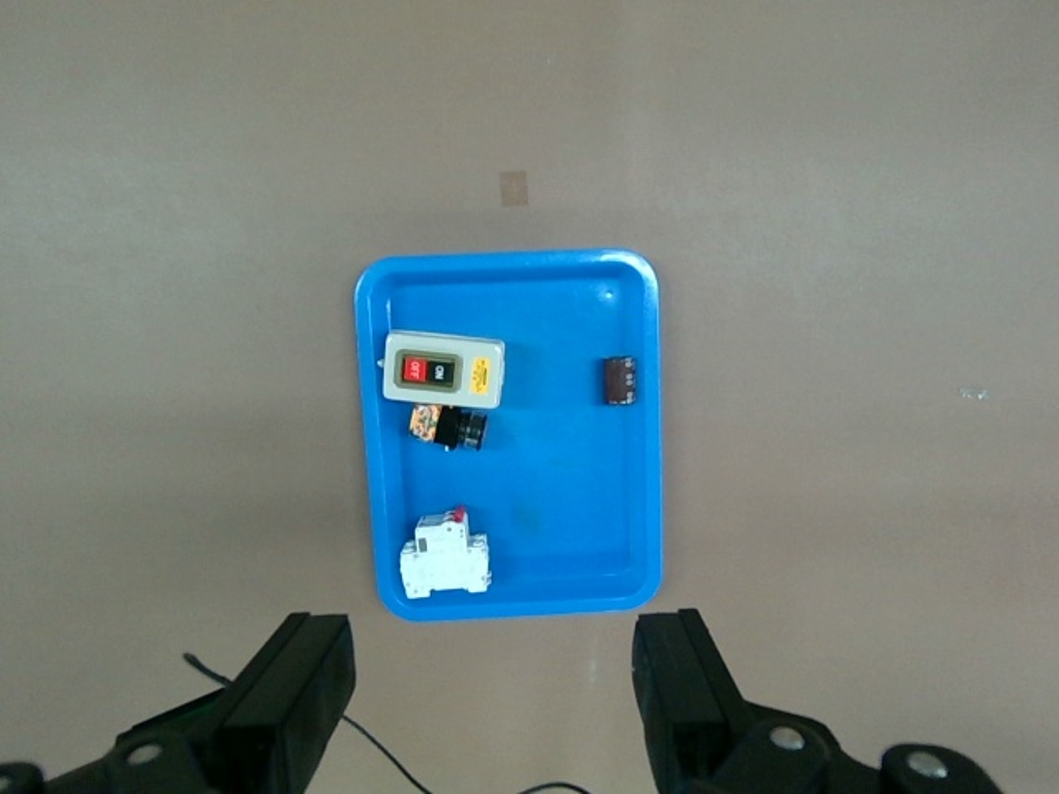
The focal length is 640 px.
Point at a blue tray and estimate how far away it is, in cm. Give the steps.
Pixel: (560, 487)
Opposite edges: (504, 253), (516, 615)
Size in the image = √((516 - 504)² + (615 - 253)²) = 362 px
Actual size ≈ 32.9 cm
Distance = focal length · actual size / size in the image = 640 · 32.9 / 362 = 58.2 cm
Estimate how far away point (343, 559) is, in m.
0.615
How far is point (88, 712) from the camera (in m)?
0.629
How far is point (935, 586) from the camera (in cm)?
64.0
